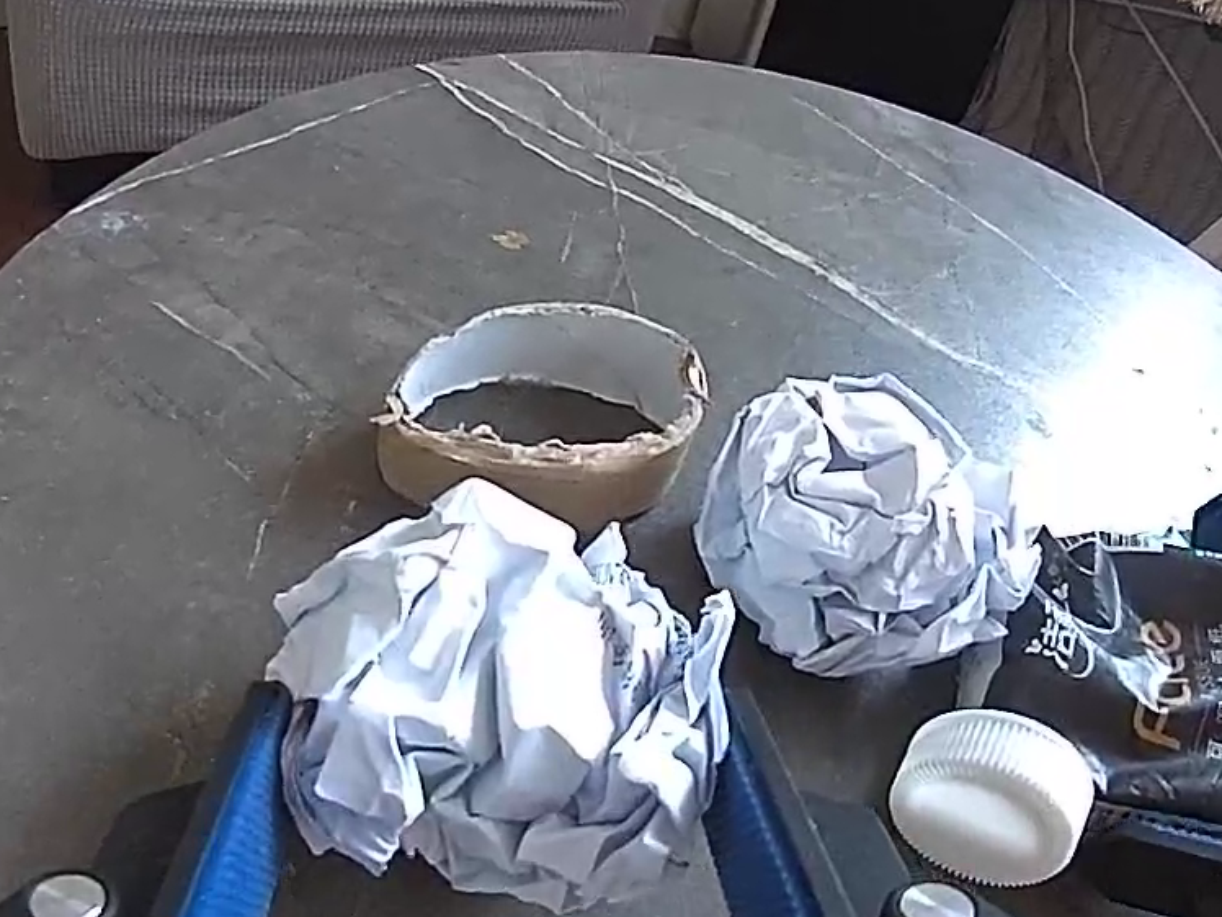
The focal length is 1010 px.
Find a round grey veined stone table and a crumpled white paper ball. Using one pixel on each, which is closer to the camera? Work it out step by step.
Round grey veined stone table: pixel (209, 288), depth ≈ 20.0 cm
Crumpled white paper ball: pixel (507, 698), depth ≈ 10.7 cm
Compare the depths: 10.7 < 20.0
Closer to the camera: crumpled white paper ball
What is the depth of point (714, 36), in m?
1.53
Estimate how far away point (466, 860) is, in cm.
11.1
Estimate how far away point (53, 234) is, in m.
0.20
